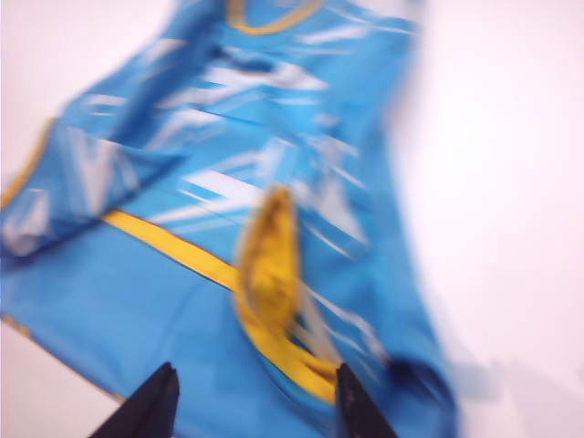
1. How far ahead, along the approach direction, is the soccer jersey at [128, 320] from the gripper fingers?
The soccer jersey at [128, 320]: 16.7 cm.
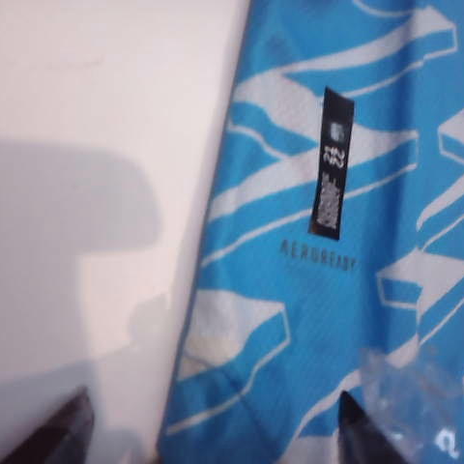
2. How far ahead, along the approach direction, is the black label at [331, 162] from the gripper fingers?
The black label at [331, 162]: 7.7 cm.
